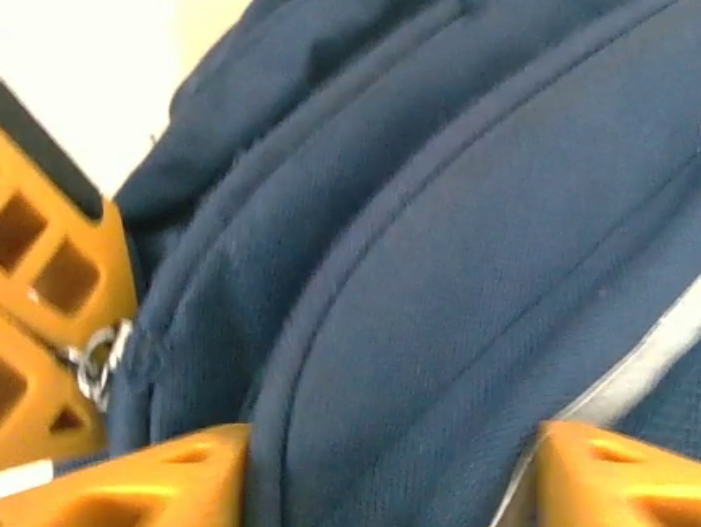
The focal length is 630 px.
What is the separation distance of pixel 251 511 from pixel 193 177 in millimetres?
66

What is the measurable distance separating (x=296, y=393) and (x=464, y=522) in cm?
3.0

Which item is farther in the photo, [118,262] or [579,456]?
[118,262]

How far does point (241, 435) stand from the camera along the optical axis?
0.092m

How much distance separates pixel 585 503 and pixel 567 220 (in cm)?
4.9

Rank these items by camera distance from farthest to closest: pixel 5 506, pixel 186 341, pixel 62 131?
pixel 62 131 > pixel 186 341 > pixel 5 506

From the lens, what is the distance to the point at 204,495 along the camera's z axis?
0.077 meters

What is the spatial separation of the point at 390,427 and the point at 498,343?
0.070 feet

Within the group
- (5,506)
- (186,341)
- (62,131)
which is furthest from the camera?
(62,131)

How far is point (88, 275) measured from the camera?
0.109 meters

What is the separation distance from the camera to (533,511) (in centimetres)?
9.3

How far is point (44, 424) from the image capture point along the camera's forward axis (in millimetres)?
104

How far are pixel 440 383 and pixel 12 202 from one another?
6.9 centimetres

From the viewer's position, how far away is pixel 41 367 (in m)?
0.102

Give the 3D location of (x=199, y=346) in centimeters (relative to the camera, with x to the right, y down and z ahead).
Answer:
(-2.4, 1.3, 10.3)

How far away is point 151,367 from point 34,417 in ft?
0.062

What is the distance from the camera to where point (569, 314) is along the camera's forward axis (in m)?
0.101

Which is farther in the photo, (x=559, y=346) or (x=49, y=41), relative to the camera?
(x=49, y=41)

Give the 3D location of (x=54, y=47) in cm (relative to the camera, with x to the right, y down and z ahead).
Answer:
(-11.6, -8.5, 25.2)

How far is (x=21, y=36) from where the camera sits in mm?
255

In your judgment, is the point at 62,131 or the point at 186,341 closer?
the point at 186,341

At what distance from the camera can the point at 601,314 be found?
101 mm

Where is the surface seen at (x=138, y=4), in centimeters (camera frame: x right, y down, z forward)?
(-8.5, -10.5, 25.5)
